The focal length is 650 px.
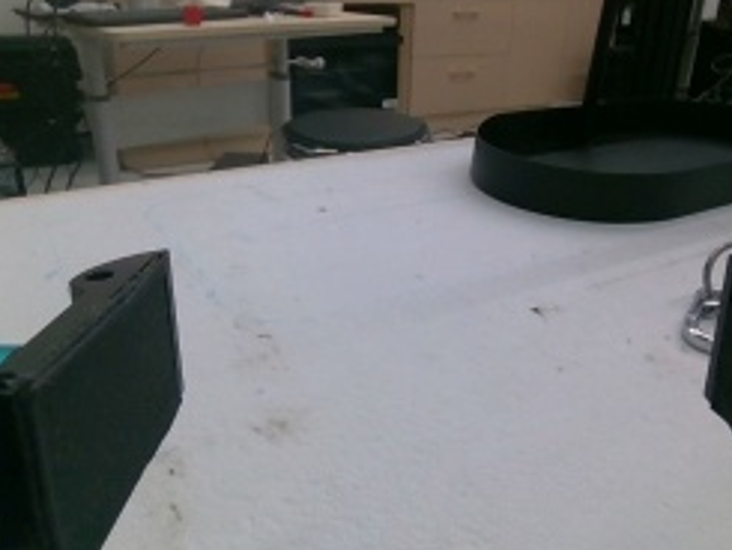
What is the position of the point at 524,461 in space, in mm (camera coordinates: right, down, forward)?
(47, 56, 195)

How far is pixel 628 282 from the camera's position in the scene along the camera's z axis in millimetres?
309

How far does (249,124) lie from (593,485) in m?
2.01

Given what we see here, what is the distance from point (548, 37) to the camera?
2.75 metres

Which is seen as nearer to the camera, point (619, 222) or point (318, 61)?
point (619, 222)

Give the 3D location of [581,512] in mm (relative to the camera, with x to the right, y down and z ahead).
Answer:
(59, 65, 177)

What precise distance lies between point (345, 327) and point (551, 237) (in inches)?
5.88

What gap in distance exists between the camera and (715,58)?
2.61 m

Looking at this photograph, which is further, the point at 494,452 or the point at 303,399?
the point at 303,399

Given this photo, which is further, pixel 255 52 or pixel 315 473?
pixel 255 52

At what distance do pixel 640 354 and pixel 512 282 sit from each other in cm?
7.3

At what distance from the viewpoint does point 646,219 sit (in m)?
0.38

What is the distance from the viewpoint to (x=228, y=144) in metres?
2.07

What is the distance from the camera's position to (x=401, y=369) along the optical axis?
239mm

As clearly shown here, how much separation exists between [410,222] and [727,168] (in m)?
0.20

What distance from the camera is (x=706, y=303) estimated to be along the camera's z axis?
28.1cm

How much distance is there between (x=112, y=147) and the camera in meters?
1.74
